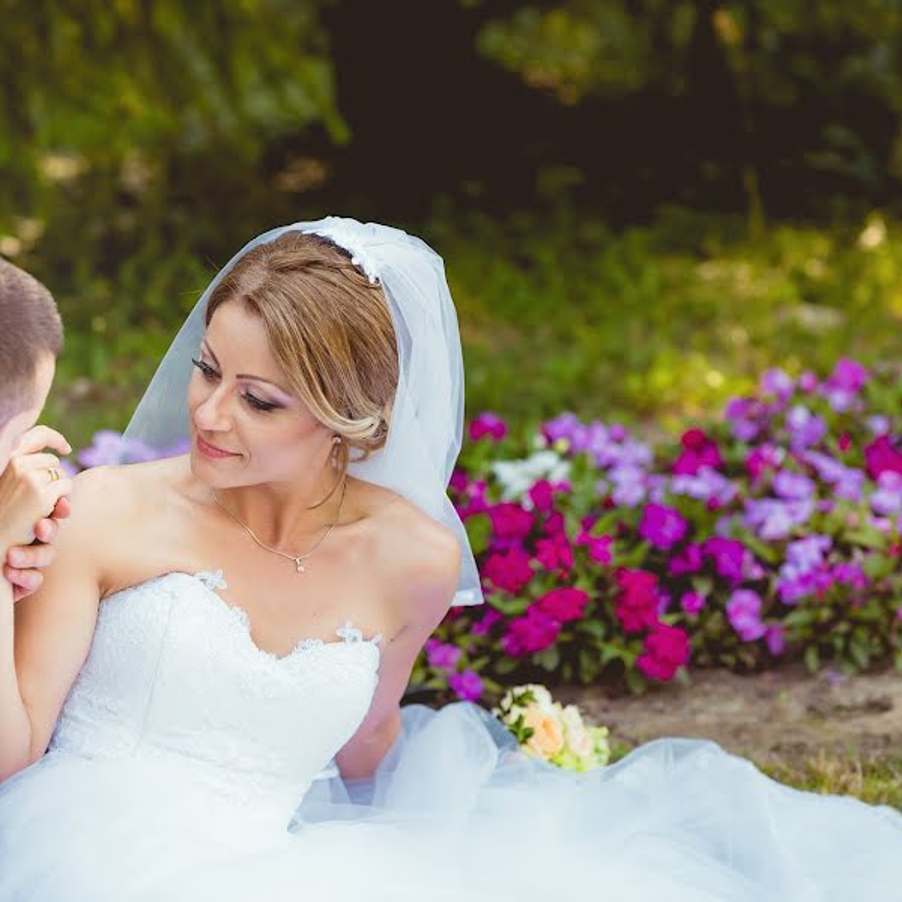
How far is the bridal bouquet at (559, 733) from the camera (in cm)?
375.4
